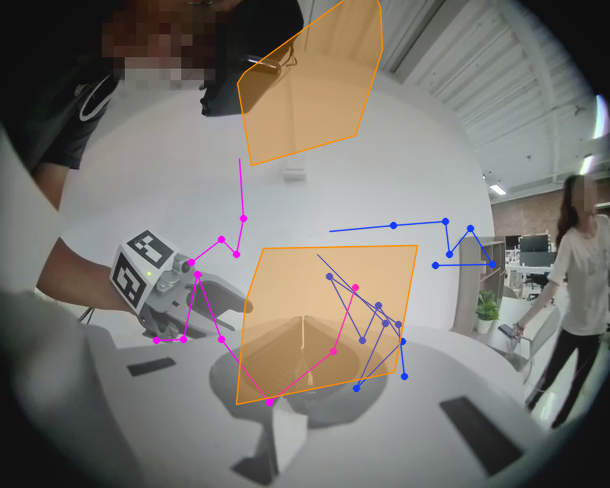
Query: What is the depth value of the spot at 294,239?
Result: 21.1 inches
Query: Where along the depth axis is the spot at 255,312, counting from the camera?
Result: 20.1 inches
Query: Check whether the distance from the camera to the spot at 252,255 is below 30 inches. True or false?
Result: true
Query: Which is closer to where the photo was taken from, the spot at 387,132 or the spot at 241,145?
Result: the spot at 241,145
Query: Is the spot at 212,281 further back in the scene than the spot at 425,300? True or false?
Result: false
